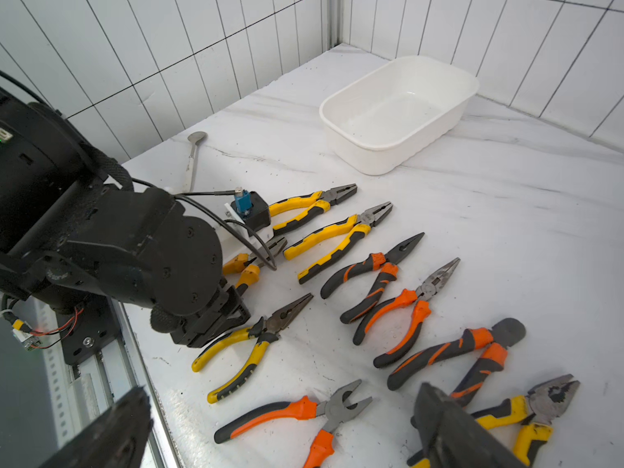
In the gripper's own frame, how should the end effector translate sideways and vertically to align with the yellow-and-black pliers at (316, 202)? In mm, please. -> 45 right, 47 down
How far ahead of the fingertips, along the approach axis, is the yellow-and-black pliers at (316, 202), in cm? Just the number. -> 34.4
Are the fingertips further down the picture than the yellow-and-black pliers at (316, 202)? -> yes
